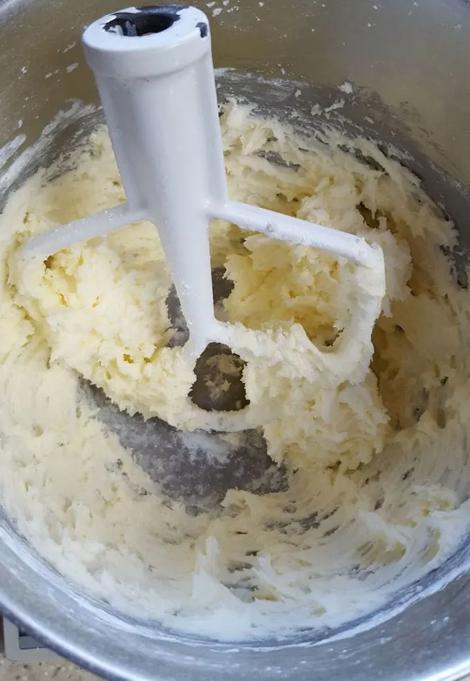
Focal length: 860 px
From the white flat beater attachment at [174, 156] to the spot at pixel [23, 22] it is 7 centimetres.
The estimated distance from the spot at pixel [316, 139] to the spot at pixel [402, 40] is 6 centimetres.
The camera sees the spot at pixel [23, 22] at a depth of 27 centimetres.
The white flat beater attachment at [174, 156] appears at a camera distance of 26 centimetres.
